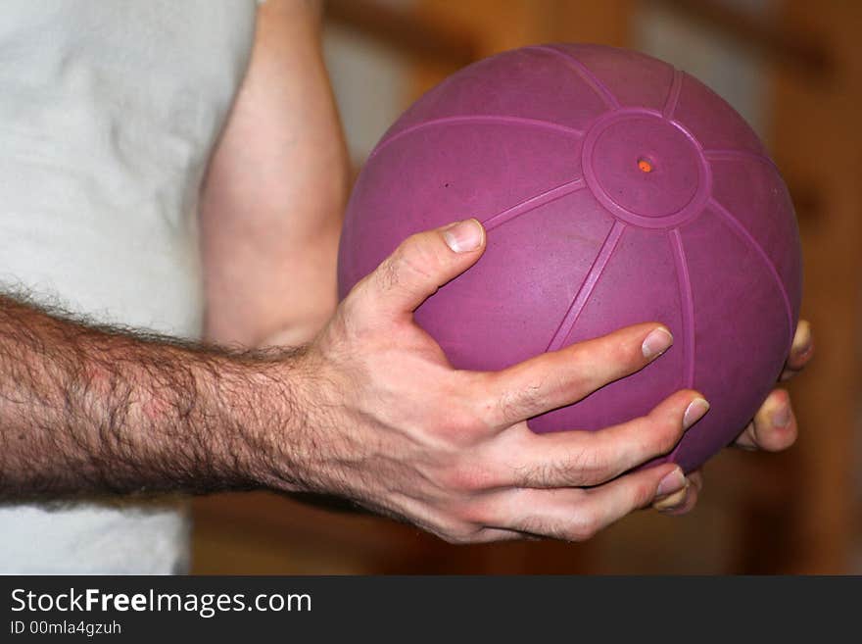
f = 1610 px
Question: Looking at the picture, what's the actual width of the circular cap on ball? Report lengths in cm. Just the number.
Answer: 6.3

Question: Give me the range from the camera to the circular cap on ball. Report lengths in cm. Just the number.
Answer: 74.4

